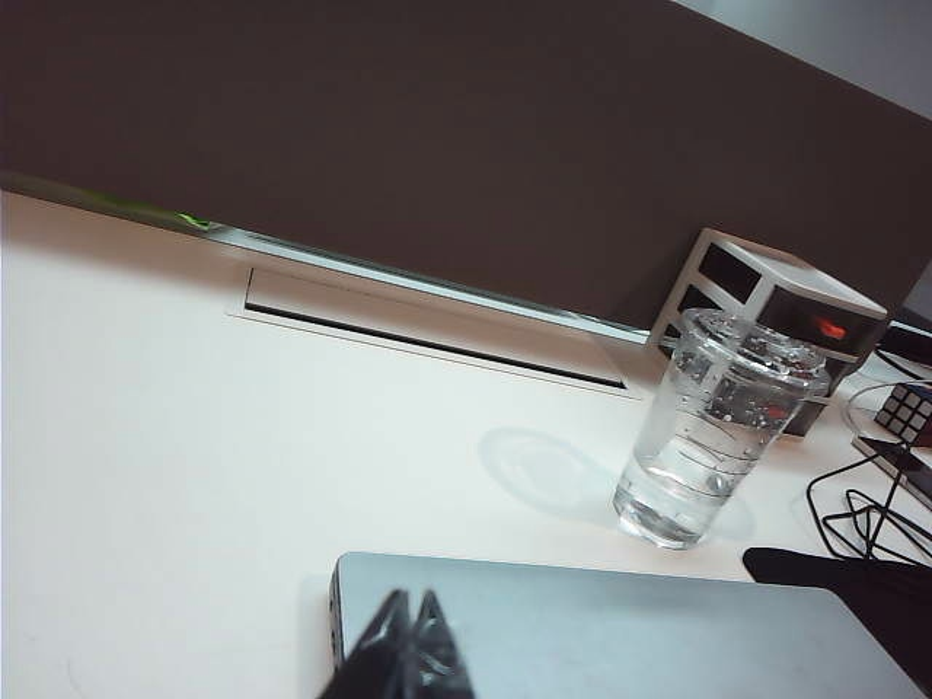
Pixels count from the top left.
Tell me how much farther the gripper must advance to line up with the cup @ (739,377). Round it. About 26 centimeters along the axis.
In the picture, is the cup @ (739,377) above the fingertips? Yes.
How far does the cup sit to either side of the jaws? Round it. It's 16 centimeters to the right.
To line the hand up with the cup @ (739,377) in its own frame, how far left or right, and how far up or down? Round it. Go 16 centimeters to the right and 12 centimeters down.
